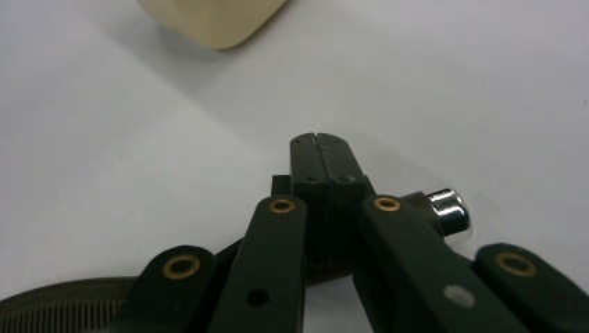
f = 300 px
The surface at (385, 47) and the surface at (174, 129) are 113 mm apart.
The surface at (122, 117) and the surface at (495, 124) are 179 mm apart.
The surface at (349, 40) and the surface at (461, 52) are 53 mm apart.
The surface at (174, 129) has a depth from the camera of 152 mm.
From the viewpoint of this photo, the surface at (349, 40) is 155 mm away.
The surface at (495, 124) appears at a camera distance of 121 mm.
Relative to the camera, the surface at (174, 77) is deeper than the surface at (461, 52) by 28 mm.
